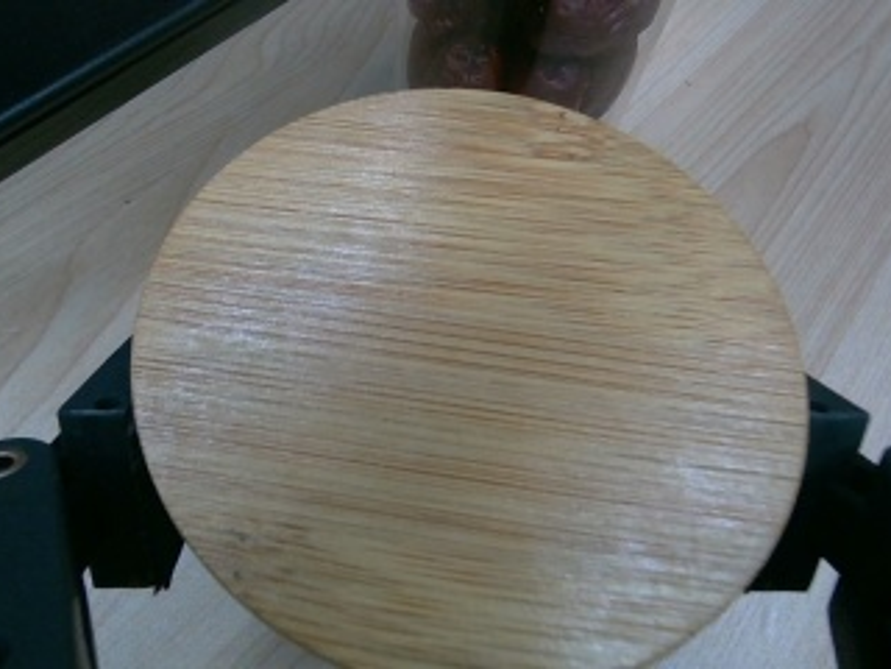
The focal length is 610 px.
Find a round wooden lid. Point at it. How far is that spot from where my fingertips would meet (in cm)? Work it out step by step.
Where the fingertips would meet: at (430, 345), depth ≈ 11.2 cm
Round wooden lid: at (469, 377), depth ≈ 6.1 cm
Forward = object depth - fingertip depth = 6.1 - 11.2 = -5.1 cm
Right of the fingertips ≈ 0.0 cm
Down from the fingertips ≈ 0.2 cm
Straight-line distance = √(forward² + right² + down²) = √((-5.1)² + 0.0² + 0.2²) = 5.1 cm
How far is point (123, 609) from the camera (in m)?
0.136
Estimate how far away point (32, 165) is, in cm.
19.3
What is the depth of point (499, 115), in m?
0.077
